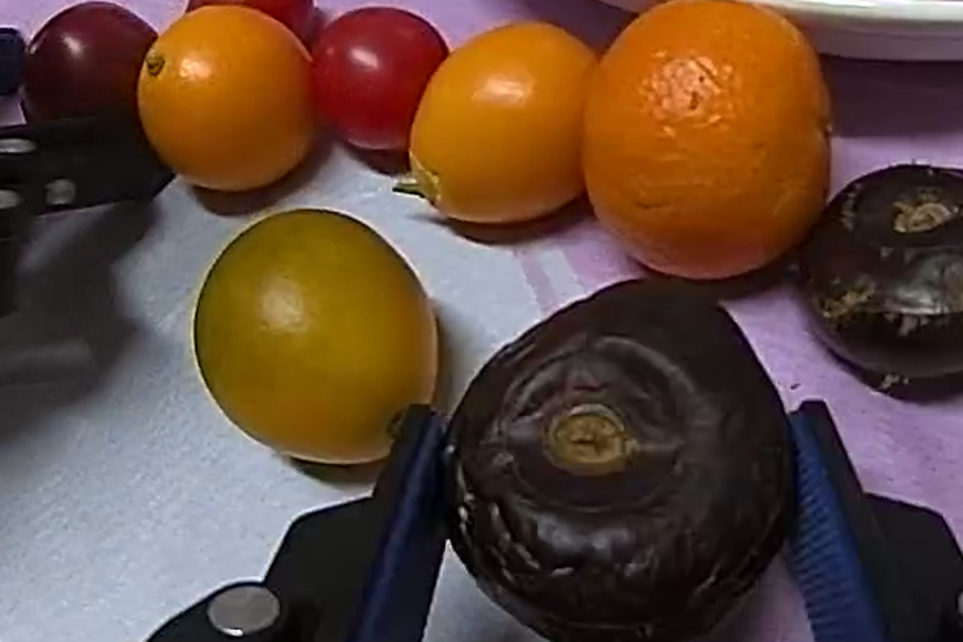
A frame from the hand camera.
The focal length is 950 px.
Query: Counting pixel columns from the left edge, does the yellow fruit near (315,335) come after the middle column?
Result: no
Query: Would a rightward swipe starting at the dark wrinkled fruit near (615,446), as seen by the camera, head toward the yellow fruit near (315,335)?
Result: no
